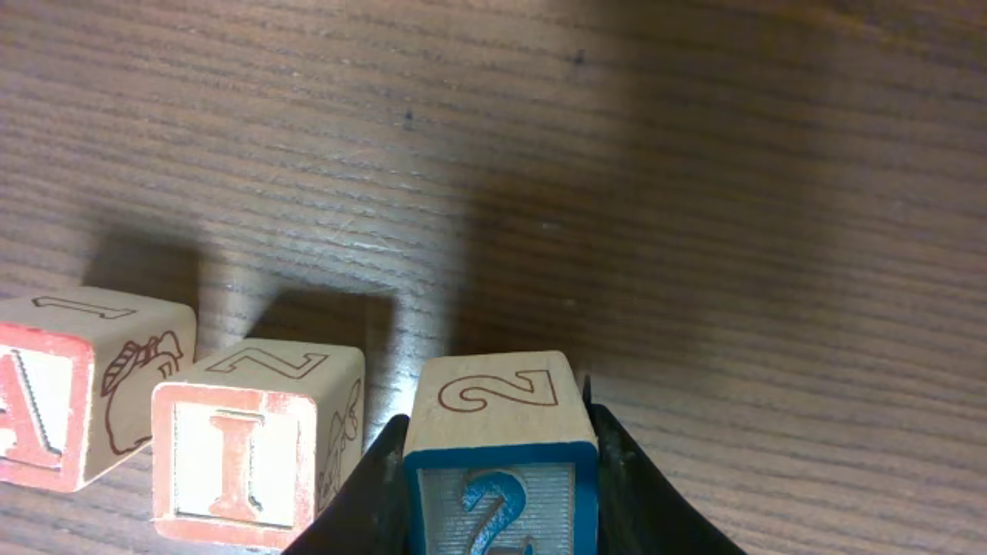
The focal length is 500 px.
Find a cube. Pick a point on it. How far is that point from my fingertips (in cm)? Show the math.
Where the fingertips would meet: pixel (487, 459), depth ~ 9.5 cm
Cube: pixel (501, 454), depth ~ 7.4 cm
Ahead = object depth - fingertip depth = 7.4 - 9.5 = -2.1 cm
Right of the fingertips ~ 0.2 cm
Down from the fingertips ~ -0.8 cm
Straight-line distance = sqrt(ahead**2 + right**2 + down**2) = sqrt((-2.1)**2 + 0.2**2 + (-0.8)**2) = 2.3 cm
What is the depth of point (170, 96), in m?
0.111
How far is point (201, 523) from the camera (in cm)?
9.1
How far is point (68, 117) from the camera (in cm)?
11.3
